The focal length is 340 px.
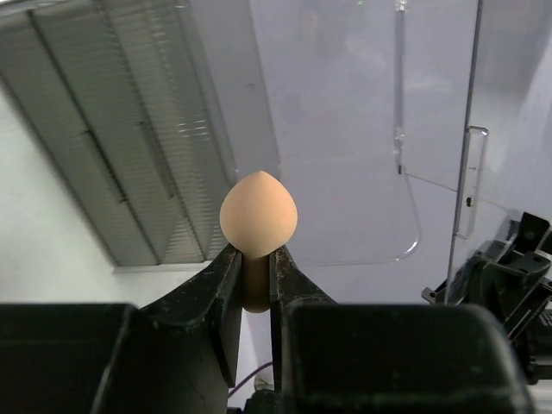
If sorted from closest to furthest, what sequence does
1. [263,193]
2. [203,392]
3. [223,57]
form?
[203,392] < [263,193] < [223,57]

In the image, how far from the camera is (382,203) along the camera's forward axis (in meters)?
0.38

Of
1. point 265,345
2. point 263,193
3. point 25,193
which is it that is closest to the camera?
point 263,193

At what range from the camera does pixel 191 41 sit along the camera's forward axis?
234 millimetres

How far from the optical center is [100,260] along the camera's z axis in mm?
351

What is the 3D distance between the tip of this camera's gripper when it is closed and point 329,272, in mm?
565

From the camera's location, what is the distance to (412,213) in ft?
1.17

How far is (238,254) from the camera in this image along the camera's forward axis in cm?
12.3

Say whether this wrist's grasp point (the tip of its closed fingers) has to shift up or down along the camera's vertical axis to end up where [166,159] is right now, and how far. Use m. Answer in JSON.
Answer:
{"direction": "up", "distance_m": 0.058}

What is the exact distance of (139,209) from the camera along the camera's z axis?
0.31 metres

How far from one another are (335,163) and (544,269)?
244 mm

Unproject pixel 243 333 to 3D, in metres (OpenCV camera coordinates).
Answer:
(-0.059, 0.280, 0.769)

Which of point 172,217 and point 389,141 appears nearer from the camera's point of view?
point 172,217

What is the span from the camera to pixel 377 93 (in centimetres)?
39.0

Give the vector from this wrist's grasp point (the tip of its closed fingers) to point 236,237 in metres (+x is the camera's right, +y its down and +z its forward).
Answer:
(-0.007, -0.007, -0.025)

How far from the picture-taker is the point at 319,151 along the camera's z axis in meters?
0.44

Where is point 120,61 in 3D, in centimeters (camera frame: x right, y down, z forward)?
(-10.9, -10.9, 24.5)

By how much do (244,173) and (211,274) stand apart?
0.38 meters

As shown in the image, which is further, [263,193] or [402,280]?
[402,280]

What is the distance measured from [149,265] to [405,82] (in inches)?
13.61

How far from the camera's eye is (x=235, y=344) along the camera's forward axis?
0.11 metres

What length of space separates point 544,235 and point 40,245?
476mm

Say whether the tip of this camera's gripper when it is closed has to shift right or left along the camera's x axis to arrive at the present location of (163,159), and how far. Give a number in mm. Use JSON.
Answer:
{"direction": "left", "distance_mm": 82}

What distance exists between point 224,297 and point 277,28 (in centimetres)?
35.8

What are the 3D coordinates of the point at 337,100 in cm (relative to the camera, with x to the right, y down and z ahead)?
(8.1, -13.0, 40.1)

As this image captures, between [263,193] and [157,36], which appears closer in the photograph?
[263,193]

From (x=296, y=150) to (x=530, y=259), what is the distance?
0.28m
